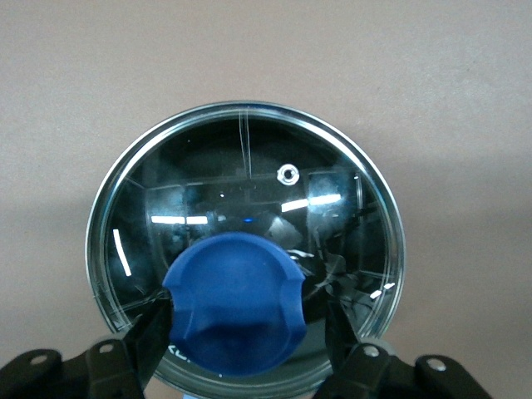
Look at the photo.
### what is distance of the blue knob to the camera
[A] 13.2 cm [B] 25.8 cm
[A] 13.2 cm

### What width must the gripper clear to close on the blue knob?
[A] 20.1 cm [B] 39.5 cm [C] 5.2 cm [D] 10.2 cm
[C] 5.2 cm

